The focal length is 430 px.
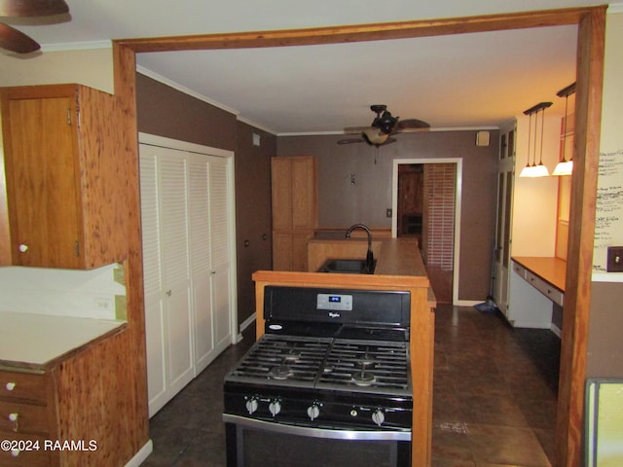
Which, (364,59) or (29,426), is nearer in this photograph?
(29,426)

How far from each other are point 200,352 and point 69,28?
2746 mm

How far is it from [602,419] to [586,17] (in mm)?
1905

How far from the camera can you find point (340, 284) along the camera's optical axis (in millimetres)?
2268

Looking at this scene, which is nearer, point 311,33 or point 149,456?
point 311,33

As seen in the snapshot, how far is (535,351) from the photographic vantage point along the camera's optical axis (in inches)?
172

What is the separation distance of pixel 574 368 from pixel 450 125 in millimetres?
4136

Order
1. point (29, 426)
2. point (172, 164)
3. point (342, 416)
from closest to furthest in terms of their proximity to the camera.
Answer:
point (342, 416), point (29, 426), point (172, 164)

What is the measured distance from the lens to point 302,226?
6066 mm

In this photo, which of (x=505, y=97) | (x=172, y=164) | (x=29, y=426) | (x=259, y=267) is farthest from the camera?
(x=259, y=267)

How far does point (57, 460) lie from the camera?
2023 mm

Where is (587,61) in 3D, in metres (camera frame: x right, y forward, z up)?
(1.27, 1.99, 0.79)

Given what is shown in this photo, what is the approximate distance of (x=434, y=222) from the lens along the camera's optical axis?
8.39 meters

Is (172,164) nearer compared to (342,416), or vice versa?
(342,416)

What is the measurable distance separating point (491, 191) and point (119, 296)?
5.05 m

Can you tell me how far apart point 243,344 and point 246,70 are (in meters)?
2.87

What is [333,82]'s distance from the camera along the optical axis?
335cm

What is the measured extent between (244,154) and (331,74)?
2.15 m

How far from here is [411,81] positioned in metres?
3.33

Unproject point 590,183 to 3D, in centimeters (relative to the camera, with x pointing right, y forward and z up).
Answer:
(130, 200, 23)

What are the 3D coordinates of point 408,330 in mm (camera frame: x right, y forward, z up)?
(489, 2174, -489)

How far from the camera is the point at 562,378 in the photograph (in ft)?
7.26

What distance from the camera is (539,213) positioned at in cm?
506
